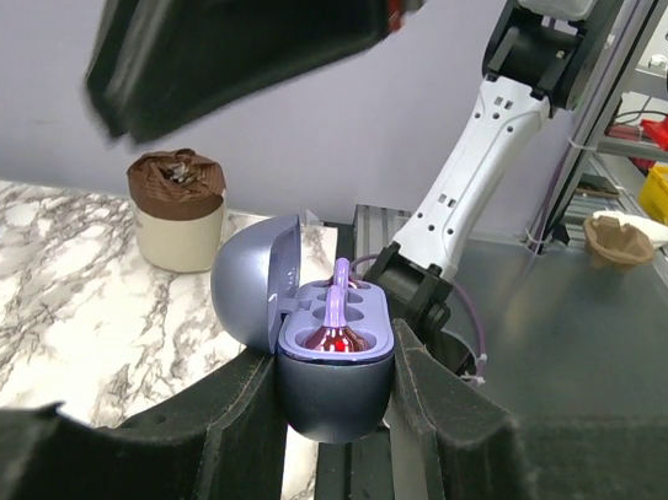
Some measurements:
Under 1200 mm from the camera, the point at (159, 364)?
yes
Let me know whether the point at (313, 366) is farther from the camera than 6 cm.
yes
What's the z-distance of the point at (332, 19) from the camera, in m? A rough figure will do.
I'd say 0.14 m.
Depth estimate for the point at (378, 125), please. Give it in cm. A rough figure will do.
Roughly 70 cm.
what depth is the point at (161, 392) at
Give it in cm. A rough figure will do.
49 cm, roughly.
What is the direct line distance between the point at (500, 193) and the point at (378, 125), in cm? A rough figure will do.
Somewhere around 22 cm.
